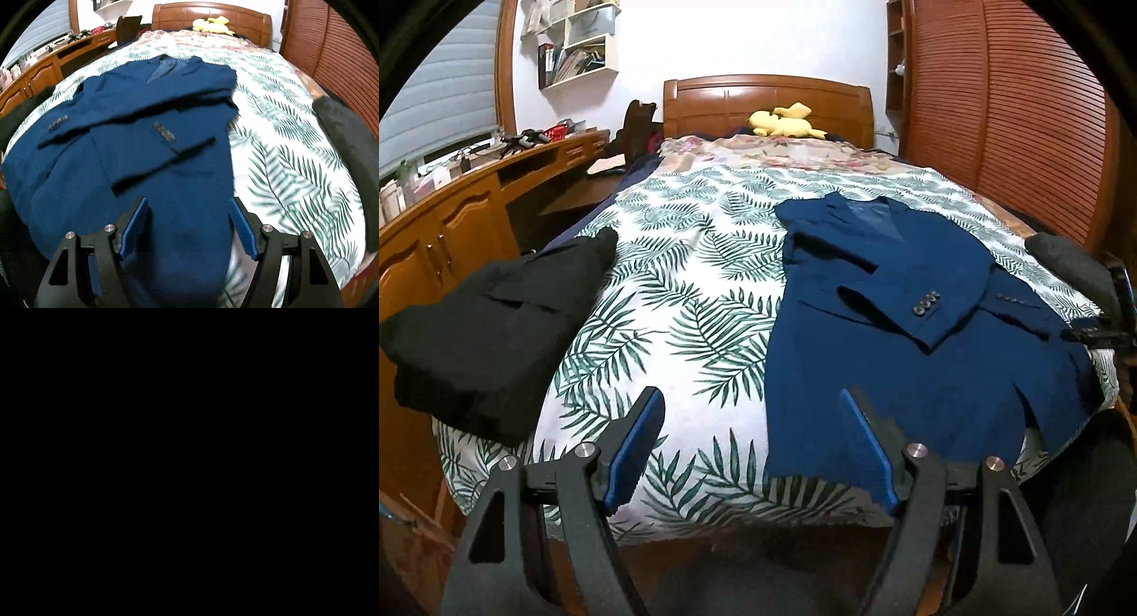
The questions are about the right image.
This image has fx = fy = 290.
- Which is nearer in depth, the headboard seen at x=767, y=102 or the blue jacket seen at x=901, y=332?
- The blue jacket
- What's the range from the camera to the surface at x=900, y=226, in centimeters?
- About 51.8 cm
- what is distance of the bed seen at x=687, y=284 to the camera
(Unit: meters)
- About 0.354 m
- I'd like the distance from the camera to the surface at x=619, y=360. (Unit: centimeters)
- About 23.2 cm
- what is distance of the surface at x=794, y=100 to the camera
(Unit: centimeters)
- About 139.0 cm
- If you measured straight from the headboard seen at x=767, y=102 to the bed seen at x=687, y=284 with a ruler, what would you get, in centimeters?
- About 164.4 cm
